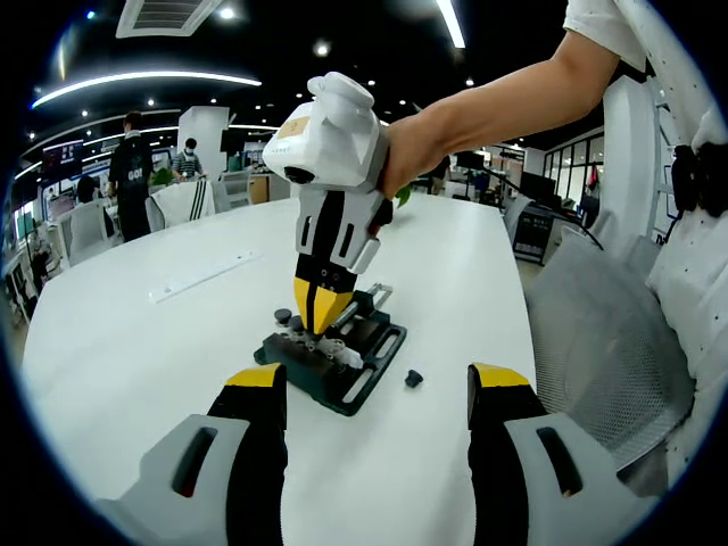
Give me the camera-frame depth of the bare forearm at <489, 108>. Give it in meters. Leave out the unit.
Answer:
0.16
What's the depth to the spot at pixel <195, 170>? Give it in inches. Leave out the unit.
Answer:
121
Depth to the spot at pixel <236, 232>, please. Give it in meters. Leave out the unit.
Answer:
0.69
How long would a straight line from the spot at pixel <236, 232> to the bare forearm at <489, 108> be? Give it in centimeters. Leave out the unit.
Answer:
76
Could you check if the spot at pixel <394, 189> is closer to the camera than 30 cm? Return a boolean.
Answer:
True
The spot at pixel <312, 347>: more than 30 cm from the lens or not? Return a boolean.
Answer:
False
